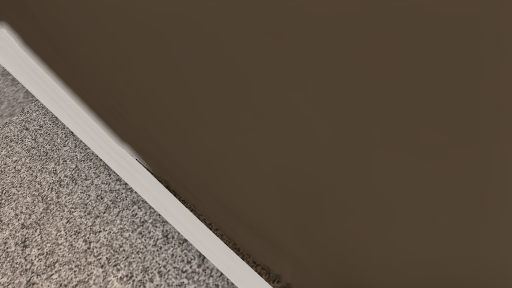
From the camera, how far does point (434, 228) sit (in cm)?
19.6

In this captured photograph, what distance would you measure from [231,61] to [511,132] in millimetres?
157

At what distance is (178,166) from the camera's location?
0.732 meters

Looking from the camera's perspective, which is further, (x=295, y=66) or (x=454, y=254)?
(x=454, y=254)

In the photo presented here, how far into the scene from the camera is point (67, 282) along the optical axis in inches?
45.74

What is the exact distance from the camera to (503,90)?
4.22 inches

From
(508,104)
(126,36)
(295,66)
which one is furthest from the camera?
(126,36)

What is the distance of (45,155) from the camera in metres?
1.542

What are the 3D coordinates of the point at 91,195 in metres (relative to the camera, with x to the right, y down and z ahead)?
(-0.691, 0.216, 1.361)

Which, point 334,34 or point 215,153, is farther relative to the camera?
point 215,153

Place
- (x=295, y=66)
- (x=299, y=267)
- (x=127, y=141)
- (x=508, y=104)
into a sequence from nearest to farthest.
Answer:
1. (x=508, y=104)
2. (x=295, y=66)
3. (x=299, y=267)
4. (x=127, y=141)

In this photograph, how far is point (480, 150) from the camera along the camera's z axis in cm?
13.1

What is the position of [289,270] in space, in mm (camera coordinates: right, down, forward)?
(75, 283, 726)

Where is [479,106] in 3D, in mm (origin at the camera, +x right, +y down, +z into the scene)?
(81, -14, 117)

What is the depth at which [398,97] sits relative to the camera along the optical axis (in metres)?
0.140

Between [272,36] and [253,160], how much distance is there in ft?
0.604

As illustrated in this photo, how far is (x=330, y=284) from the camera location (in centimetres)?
52.9

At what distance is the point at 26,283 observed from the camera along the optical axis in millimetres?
1187

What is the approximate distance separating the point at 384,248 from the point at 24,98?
2127 mm

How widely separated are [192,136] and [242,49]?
260mm

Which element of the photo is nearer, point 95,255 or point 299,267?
point 299,267

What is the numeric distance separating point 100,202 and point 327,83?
1.376 meters

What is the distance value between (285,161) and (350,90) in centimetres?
13.0
